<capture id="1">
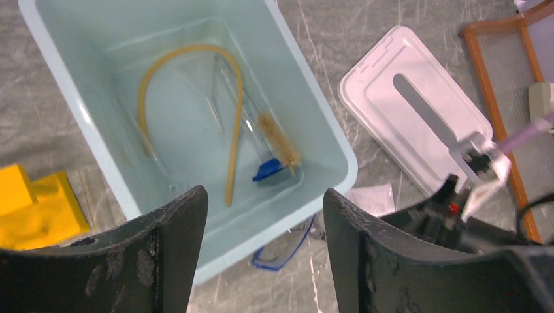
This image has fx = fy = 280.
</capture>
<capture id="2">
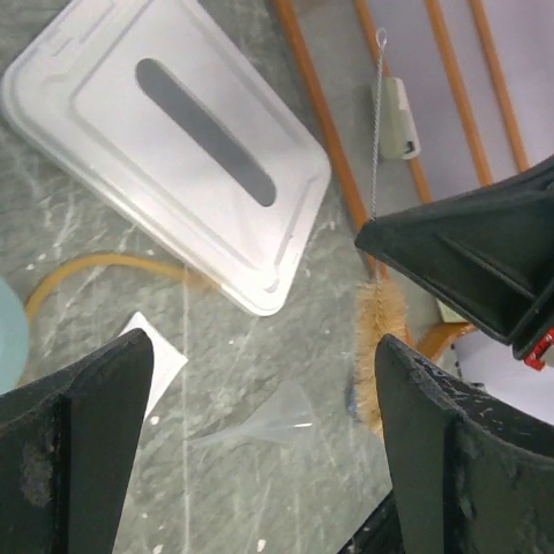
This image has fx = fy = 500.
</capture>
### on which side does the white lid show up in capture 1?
right

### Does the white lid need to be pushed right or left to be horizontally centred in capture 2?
right

